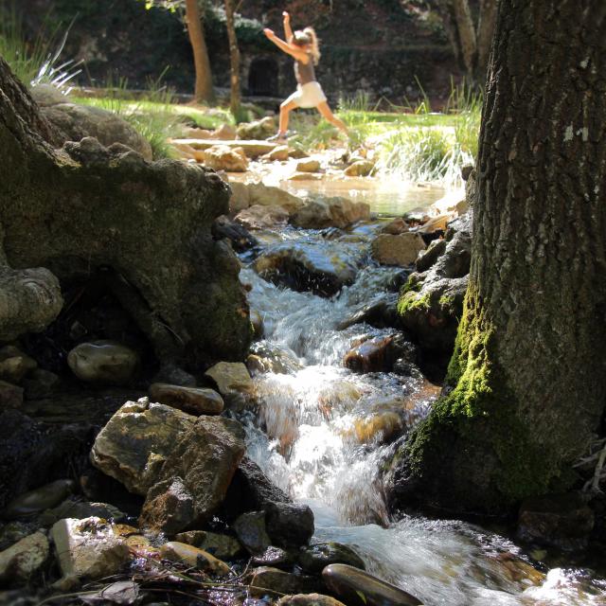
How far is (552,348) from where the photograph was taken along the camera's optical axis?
9.73 ft

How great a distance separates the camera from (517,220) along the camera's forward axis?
291cm

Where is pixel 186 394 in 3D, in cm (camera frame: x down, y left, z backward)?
(50, 63, -371)

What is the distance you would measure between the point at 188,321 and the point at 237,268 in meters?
0.47

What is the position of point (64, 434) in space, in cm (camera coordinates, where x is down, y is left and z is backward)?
(62, 113, -324)

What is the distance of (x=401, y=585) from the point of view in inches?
107

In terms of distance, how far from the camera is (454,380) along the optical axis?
3307mm

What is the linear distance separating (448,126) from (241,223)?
550 centimetres

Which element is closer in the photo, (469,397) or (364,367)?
(469,397)

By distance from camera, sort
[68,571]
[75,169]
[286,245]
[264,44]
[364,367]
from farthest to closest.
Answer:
[264,44], [286,245], [364,367], [75,169], [68,571]

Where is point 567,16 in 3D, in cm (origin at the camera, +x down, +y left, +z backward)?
(-112, -103, -267)

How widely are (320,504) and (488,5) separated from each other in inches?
578

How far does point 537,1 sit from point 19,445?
9.57 feet

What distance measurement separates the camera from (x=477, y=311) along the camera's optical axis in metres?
3.18

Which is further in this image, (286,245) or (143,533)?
(286,245)

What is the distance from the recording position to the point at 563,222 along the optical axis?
284 cm

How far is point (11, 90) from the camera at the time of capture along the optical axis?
3.99 meters

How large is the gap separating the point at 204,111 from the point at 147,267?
1456 centimetres

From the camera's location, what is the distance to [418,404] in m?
4.18

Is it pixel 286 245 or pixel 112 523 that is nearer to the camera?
pixel 112 523

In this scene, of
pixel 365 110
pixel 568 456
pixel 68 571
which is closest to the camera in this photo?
pixel 68 571

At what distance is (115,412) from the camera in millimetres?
3439

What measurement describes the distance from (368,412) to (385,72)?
75.4 feet
